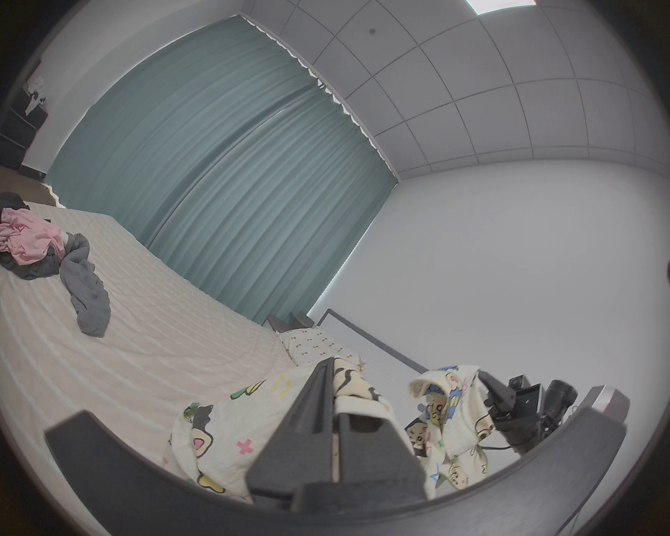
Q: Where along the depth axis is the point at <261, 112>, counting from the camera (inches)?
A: 53.2in.
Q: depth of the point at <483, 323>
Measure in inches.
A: 30.5in.
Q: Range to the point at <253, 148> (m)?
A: 1.412m.
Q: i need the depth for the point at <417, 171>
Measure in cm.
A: 209.8cm.
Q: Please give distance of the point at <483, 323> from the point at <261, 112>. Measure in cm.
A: 243.2cm.
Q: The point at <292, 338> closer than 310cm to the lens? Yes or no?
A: Yes.
